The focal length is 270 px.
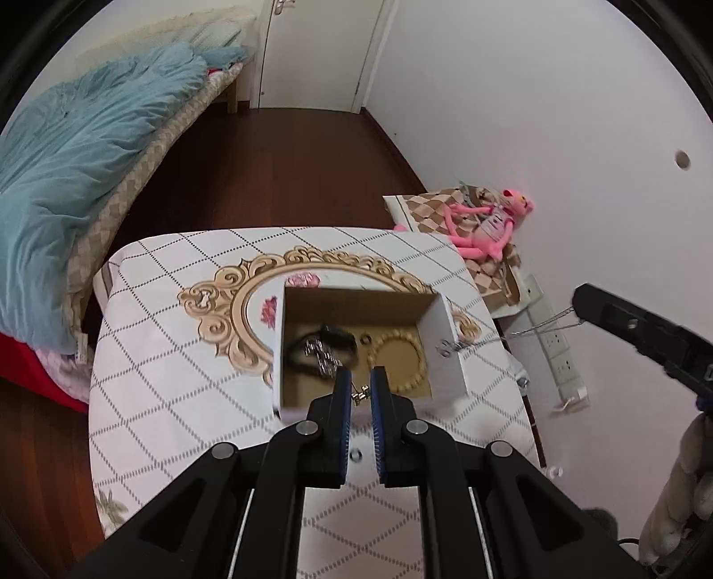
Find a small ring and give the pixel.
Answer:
[366,339]

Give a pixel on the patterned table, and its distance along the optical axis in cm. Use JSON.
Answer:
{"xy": [170, 365], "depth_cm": 25.1}

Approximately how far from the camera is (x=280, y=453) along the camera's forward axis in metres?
0.07

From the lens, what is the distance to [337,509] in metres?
0.22

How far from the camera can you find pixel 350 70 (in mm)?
1590

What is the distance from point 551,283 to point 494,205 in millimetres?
314

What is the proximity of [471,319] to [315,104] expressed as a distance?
2273mm

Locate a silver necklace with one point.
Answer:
(526, 330)

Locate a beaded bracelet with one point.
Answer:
(398, 361)

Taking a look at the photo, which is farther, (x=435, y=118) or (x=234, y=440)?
(x=435, y=118)

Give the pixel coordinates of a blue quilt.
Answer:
(67,178)

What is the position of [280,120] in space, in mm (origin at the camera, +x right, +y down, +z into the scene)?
(-560, -1320, 1610)

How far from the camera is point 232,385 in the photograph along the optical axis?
0.26 metres

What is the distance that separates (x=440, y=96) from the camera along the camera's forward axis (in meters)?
1.01

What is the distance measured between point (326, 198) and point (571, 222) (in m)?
0.99

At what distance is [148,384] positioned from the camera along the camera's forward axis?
0.23 m

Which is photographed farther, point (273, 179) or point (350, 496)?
point (273, 179)

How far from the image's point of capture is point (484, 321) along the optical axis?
393 millimetres

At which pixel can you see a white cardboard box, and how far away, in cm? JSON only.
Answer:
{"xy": [451, 379], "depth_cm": 27.2}

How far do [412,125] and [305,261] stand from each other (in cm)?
137.2

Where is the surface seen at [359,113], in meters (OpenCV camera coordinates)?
(0.014, -1.663, 1.987)

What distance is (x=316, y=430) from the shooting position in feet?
0.26
